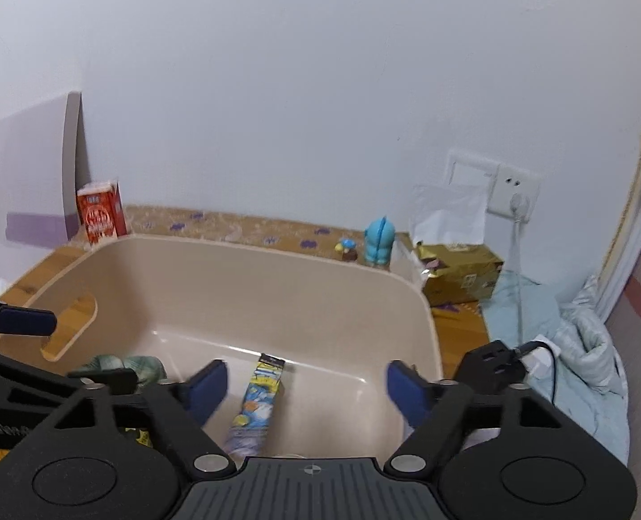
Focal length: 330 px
### How far into the scene is the spot at (244, 123), counting from the camera? Round it. Answer in a sentence.
The spot at (244, 123) sits about 56cm away.

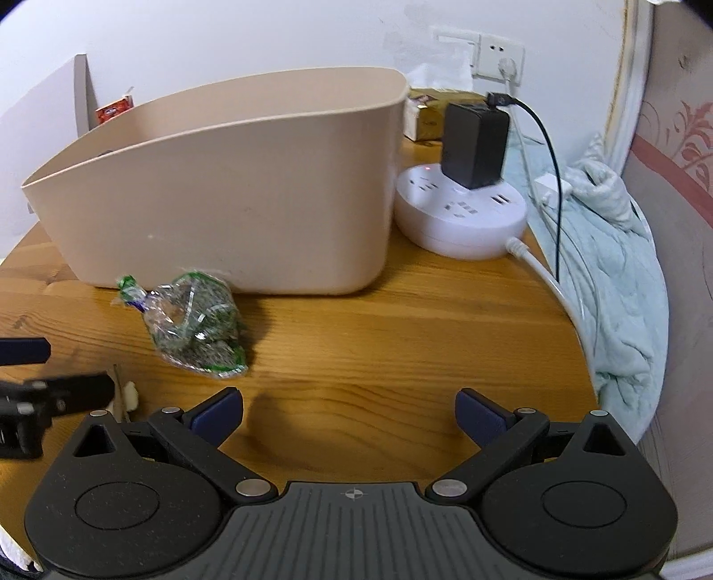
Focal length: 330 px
### How far into the scene is the spot at (273, 261), counting from the camera? Round it. Answer in a sentence.
The spot at (273, 261) sits about 18cm away.

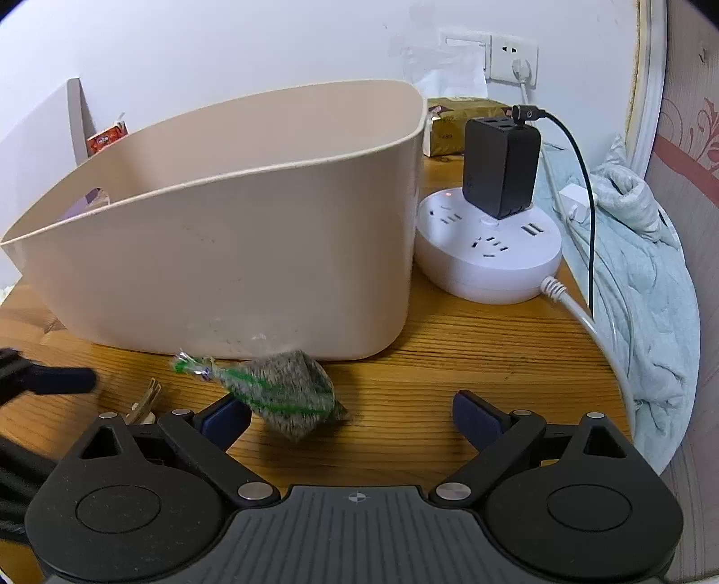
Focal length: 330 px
### How far into the scene is the spot at (211, 508), counting from the camera? Round it. Answer in a sentence.
The spot at (211, 508) sits about 5cm away.

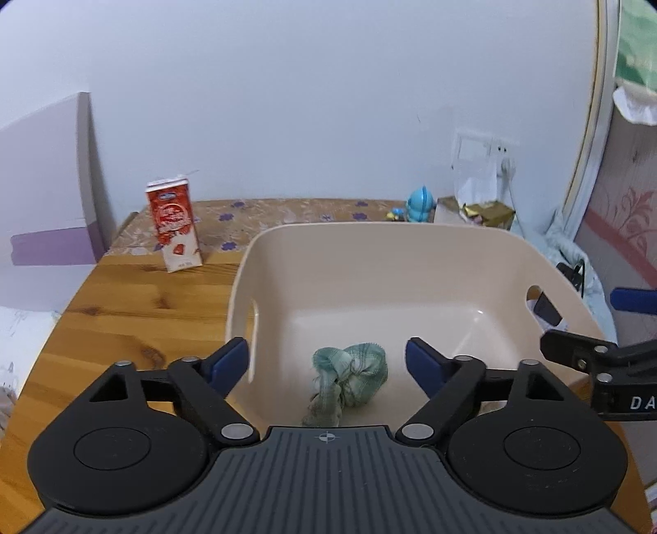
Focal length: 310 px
### How far into the scene is the spot at (468, 325), counting from the camera? Round it. Answer in a sentence.
The spot at (468, 325) sits about 35cm away.

